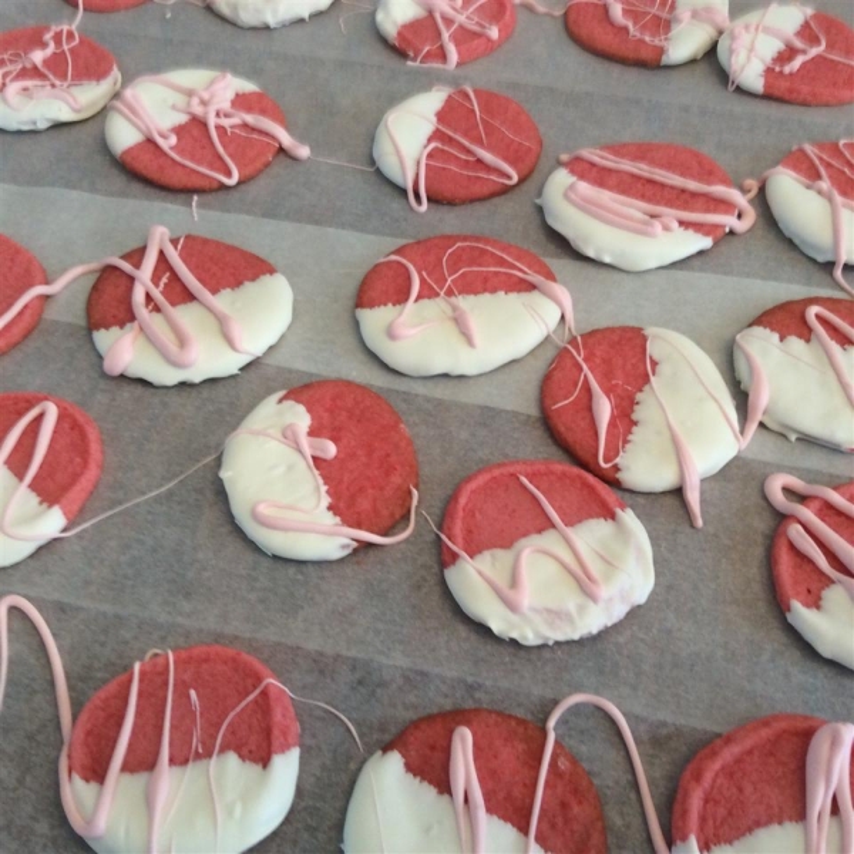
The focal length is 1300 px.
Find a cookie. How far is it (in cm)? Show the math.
Position in the image: (459, 306)
Edges: (356, 315), (570, 298)
Apparent size = sqrt((570 - 356)^2 + (315 - 298)^2) = 215 px
Physical size: about 6.6 cm
Distance from the camera = focal length * physical size / apparent size = 1300 * 6.6 / 215 = 39.9 cm
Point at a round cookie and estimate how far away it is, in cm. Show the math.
Position in the image: (544, 551)
Edges: (444, 520), (652, 585)
Apparent size = sqrt((652 - 444)^2 + (585 - 520)^2) = 218 px
Physical size: about 6.0 cm
Distance from the camera = focal length * physical size / apparent size = 1300 * 6.0 / 218 = 35.8 cm
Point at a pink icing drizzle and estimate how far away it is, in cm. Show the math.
Position in the image: (205, 113)
Edges: (113, 101), (309, 150)
Apparent size = sqrt((309 - 113)^2 + (150 - 101)^2) = 202 px
Physical size: about 6.9 cm
Distance from the camera = focal length * physical size / apparent size = 1300 * 6.9 / 202 = 44.4 cm
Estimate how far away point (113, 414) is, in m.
0.391
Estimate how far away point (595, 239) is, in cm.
41.3
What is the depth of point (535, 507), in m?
0.368
